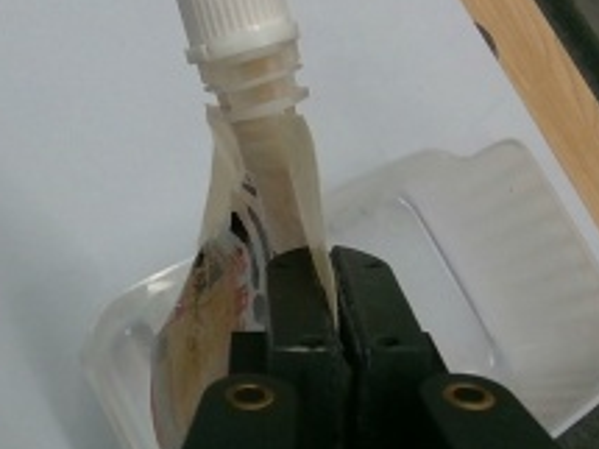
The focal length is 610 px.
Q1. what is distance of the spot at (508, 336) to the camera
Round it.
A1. About 37 cm

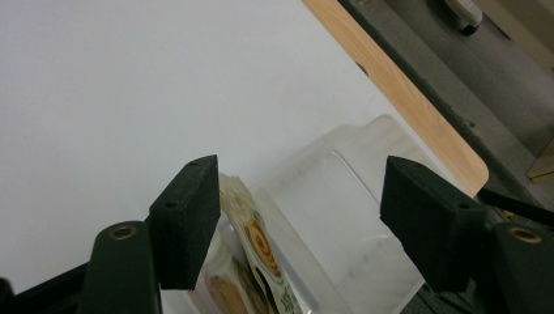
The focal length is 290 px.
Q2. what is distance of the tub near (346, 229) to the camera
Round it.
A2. About 31 cm

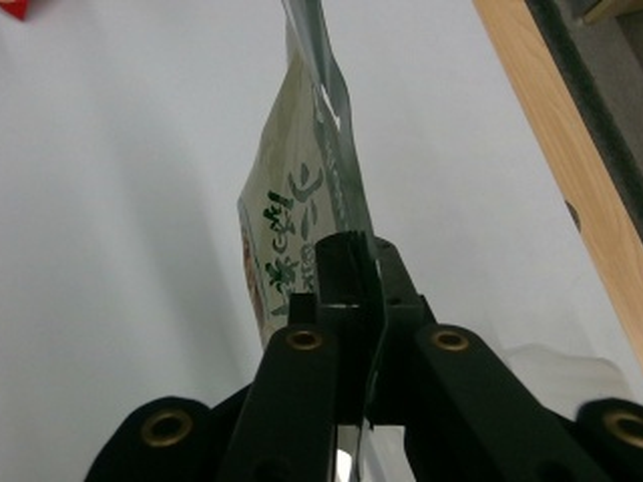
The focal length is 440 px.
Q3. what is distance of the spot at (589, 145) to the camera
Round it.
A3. About 45 cm

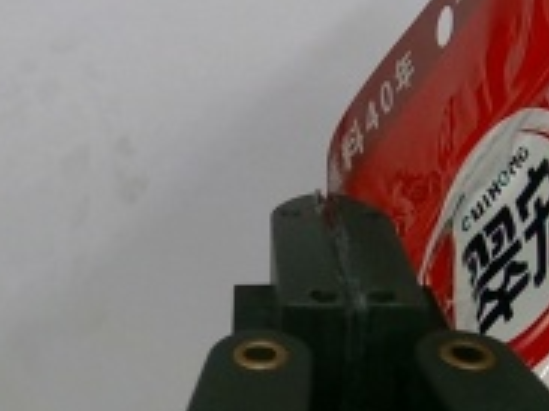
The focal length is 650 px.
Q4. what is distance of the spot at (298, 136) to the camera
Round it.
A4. About 26 cm

